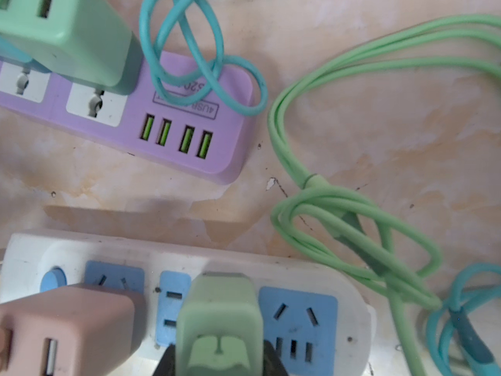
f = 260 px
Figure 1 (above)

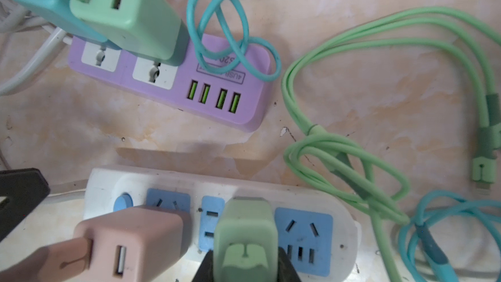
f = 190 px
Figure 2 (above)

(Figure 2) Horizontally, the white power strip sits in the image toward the right.
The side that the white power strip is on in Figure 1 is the right.
